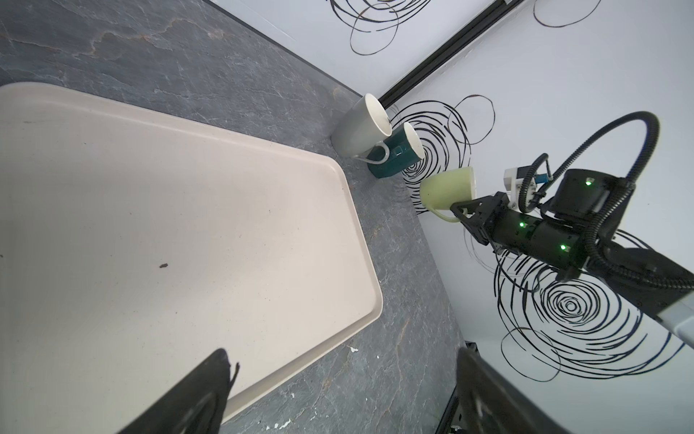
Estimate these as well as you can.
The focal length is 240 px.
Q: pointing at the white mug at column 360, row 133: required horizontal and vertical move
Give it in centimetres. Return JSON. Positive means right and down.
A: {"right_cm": 2.8, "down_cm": -2.0}
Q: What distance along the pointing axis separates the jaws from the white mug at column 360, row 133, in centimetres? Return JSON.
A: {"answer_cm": 39.5}
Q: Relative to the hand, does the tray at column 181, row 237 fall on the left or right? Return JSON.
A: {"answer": "left"}
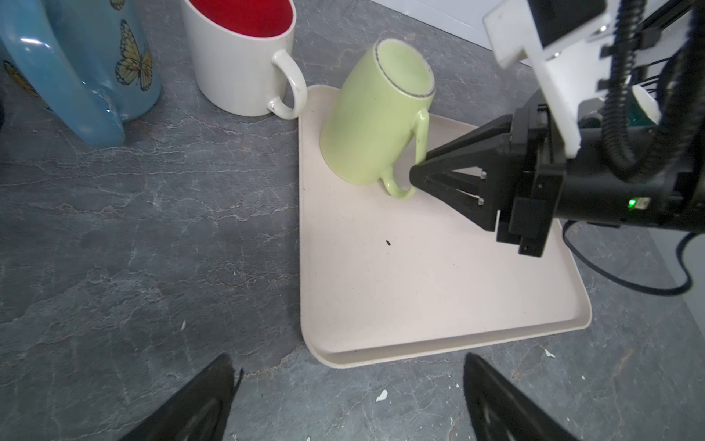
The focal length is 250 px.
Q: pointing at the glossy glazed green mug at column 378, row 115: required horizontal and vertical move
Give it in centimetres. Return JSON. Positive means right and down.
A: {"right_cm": 2.3, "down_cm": -7.1}
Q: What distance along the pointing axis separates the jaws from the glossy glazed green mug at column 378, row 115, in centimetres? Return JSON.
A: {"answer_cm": 15.1}
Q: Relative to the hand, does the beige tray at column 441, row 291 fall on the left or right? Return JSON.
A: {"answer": "right"}
